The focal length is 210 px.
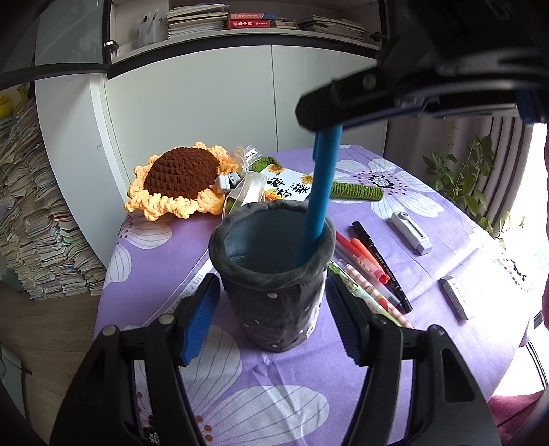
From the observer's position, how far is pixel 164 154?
0.296 meters

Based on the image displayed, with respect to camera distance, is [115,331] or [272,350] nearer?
[115,331]

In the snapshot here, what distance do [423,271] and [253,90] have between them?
62.9cm

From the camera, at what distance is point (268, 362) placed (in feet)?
0.463

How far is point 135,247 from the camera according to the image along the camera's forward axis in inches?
9.96

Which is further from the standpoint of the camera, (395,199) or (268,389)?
(395,199)

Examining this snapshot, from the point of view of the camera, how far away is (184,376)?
0.416 feet

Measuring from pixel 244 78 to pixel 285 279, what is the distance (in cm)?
63.3

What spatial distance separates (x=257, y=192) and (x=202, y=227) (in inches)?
3.73

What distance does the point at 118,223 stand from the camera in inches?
21.99

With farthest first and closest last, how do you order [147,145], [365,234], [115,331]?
[147,145]
[365,234]
[115,331]

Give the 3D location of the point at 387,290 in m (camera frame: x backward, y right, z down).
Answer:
(-0.179, 0.110, 0.065)

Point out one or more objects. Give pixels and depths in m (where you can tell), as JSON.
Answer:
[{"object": "grey pen holder", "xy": [275, 274]}, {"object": "blue pen", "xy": [319, 192], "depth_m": 0.094}, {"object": "table", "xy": [429, 240], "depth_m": 0.234}]

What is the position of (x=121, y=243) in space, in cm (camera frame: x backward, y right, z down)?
(-25.6, -23.4, 3.0)

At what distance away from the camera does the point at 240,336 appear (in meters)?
0.159

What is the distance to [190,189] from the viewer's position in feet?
0.915

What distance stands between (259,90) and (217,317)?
62.5cm

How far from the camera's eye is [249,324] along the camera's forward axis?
0.403 feet
